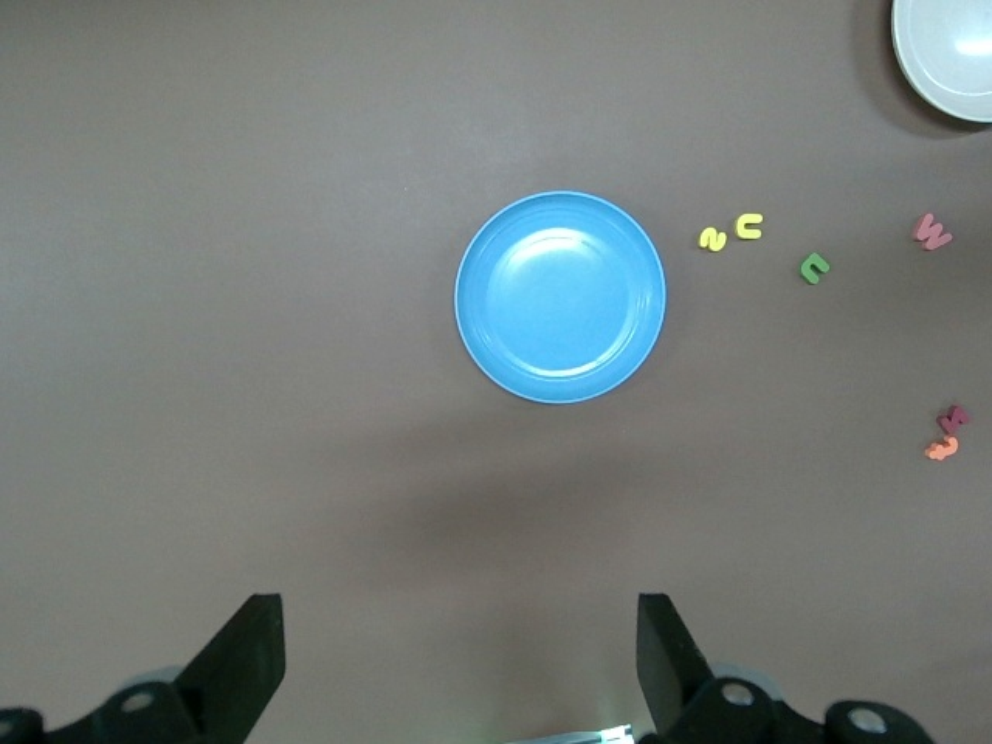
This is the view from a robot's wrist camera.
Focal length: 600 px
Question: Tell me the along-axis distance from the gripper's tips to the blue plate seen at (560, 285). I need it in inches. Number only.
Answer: 16.8

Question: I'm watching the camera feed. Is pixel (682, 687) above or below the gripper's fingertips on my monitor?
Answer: below

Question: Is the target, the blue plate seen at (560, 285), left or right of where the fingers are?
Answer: right

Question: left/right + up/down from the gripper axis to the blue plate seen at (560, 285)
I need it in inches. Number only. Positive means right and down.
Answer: [2.6, -4.5]

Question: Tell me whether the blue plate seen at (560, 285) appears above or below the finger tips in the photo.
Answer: above

